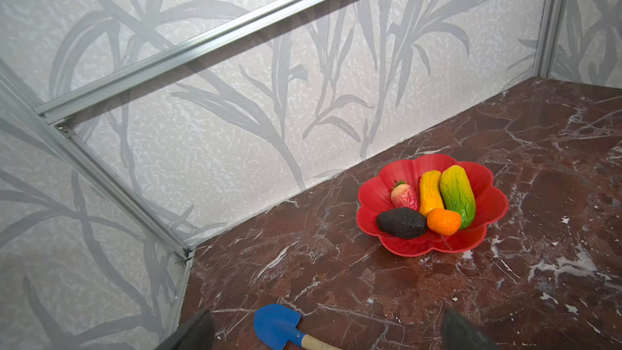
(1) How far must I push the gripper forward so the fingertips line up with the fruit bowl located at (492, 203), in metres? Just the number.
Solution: 0.273
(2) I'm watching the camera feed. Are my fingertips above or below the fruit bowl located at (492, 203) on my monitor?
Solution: below
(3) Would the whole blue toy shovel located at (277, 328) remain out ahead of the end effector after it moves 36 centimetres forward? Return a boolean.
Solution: false
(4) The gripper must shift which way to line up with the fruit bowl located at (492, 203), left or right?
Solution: right
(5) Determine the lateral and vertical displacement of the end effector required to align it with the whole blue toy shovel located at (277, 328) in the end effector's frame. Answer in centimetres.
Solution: 8.1 to the left; 27.9 down
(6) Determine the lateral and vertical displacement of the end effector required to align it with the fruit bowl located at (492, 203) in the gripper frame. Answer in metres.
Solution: 0.281 to the right; 0.103 down
